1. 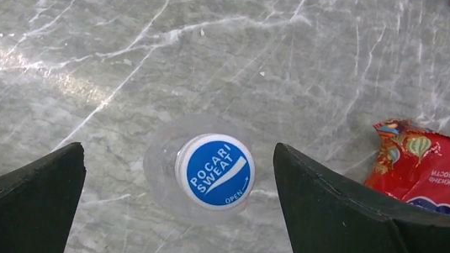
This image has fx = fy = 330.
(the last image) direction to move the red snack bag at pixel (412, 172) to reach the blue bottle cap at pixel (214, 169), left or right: left
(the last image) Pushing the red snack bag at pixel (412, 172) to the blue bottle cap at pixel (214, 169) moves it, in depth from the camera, closer
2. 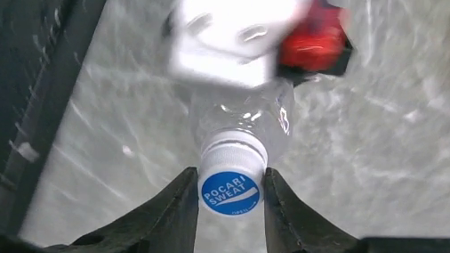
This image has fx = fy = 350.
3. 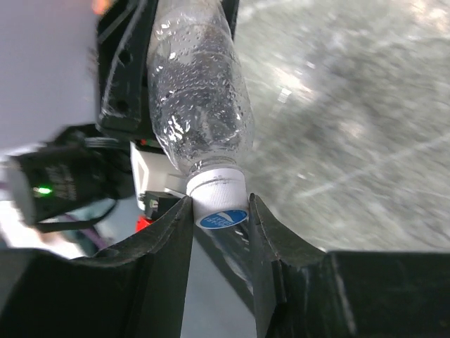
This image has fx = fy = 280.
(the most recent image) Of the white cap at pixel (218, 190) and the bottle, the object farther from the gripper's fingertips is the bottle.
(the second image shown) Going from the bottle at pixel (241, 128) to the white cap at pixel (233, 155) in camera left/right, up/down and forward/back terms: 0.3 centimeters to the left, 1.1 centimeters down and 1.3 centimeters back.
